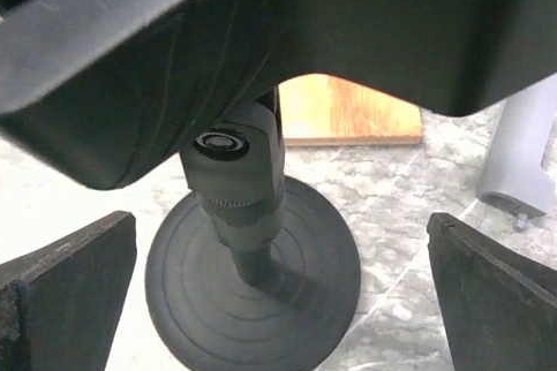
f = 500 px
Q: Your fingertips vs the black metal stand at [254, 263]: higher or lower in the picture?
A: Higher.
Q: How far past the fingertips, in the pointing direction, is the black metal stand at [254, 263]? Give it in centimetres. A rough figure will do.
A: 2 centimetres forward.
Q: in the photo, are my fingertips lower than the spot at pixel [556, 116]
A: Yes.
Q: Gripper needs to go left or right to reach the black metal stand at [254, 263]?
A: left
